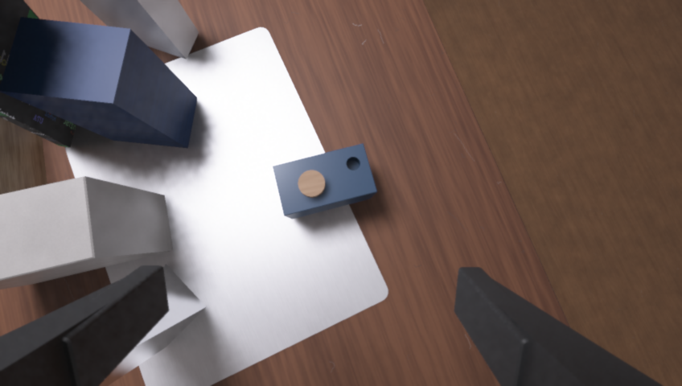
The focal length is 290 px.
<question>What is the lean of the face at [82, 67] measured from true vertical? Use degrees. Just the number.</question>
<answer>90</answer>
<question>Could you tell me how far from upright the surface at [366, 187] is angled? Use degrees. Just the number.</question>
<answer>90</answer>
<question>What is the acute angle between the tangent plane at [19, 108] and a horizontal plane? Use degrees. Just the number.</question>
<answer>68</answer>
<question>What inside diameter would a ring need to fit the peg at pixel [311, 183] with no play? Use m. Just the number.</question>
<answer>0.021</answer>
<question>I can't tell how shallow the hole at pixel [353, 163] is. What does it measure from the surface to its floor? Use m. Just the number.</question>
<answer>0.011</answer>
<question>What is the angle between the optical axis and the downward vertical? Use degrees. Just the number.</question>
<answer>9</answer>
